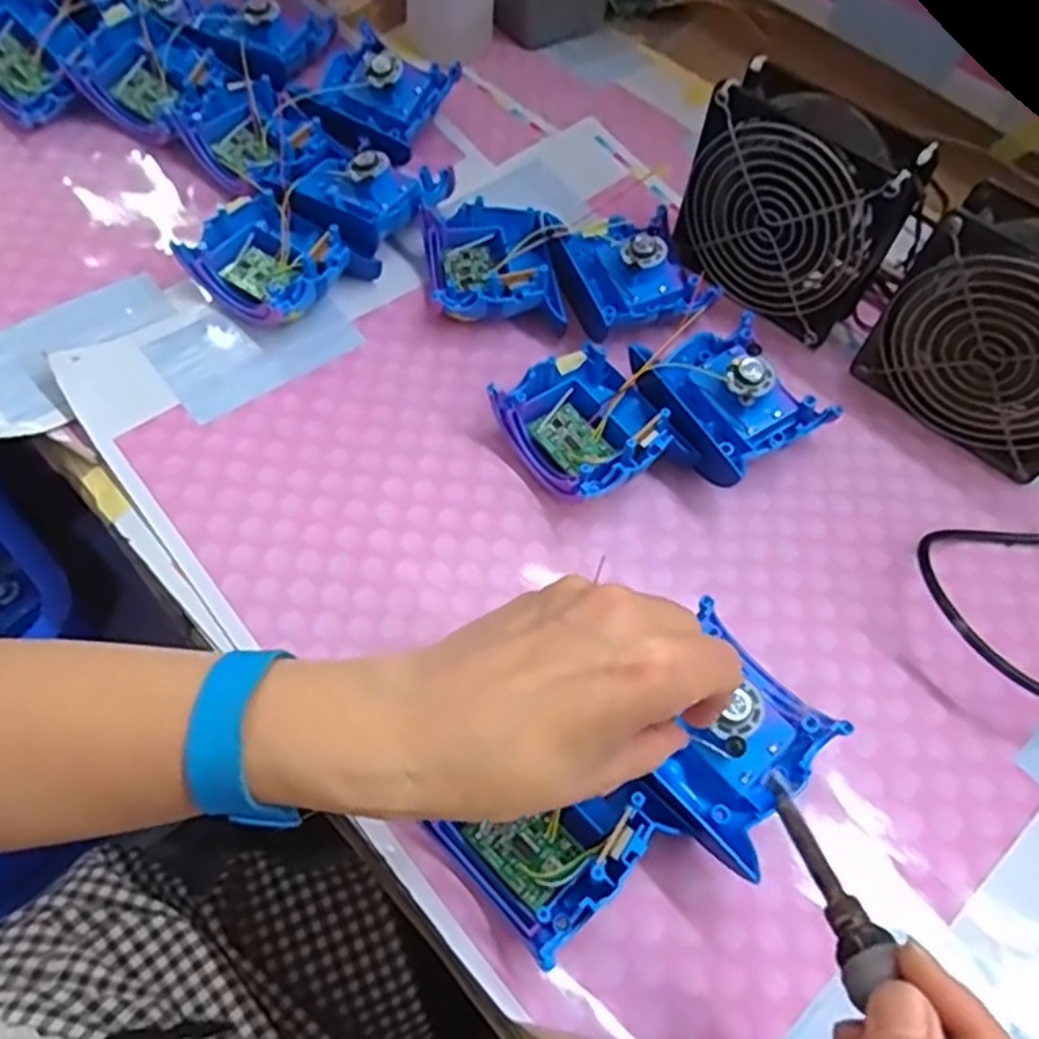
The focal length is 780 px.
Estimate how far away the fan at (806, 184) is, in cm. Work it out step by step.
Endpoints: (840, 97), (739, 302)
True size ≈ 13.5 cm
Size in the image = sqrt((840 - 739)^2 + (302 - 97)^2) = 229 px
Depth = focal length * true size / size in the image = 780 * 13.5 / 229 = 46.0 cm
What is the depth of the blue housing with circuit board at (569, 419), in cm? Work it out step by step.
Endpoints: (537, 480), (668, 411)
True size ≈ 8.0 cm
Size in the image = sqrt((668 - 537)^2 + (480 - 411)^2) = 148 px
Depth = focal length * true size / size in the image = 780 * 8.0 / 148 = 42.2 cm
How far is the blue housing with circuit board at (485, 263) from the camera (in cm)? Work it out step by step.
Endpoints: (422, 232), (567, 232)
True size ≈ 8.9 cm
Size in the image = 567 - 422 = 145 px
Depth = focal length * true size / size in the image = 780 * 8.9 / 145 = 47.9 cm
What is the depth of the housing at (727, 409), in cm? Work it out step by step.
Endpoints: (715, 485), (837, 406)
True size ≈ 8.1 cm
Size in the image = sqrt((837 - 715)^2 + (485 - 406)^2) = 145 px
Depth = focal length * true size / size in the image = 780 * 8.1 / 145 = 43.6 cm
